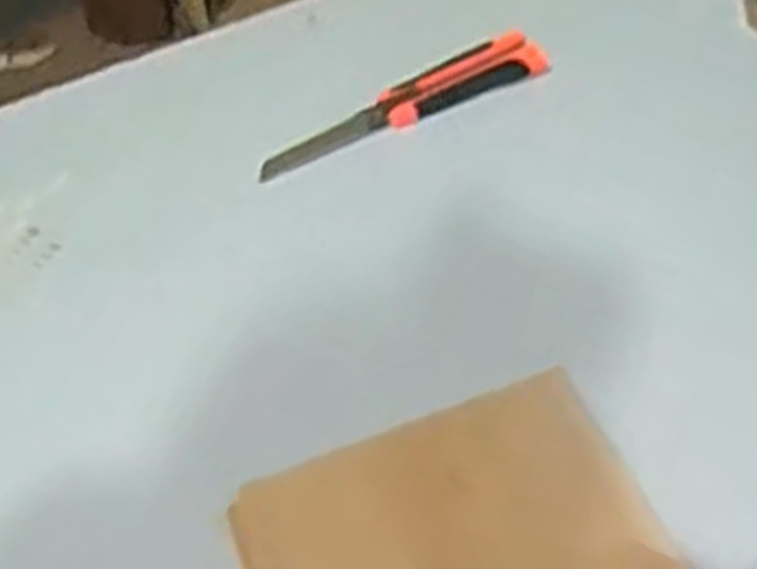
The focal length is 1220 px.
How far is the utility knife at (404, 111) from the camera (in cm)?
85.8
